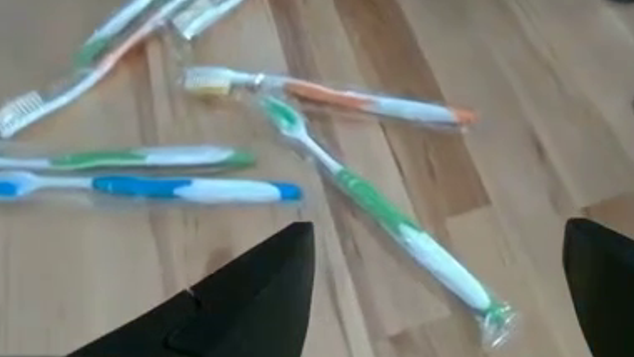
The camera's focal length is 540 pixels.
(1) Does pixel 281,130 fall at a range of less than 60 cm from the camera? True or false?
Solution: True
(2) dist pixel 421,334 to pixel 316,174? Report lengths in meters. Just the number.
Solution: 0.110
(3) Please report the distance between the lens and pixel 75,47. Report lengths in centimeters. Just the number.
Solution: 39.9
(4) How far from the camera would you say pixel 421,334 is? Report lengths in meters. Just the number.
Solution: 0.275
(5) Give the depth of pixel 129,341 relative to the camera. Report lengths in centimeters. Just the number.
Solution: 6.5
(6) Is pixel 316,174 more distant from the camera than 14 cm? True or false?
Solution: True
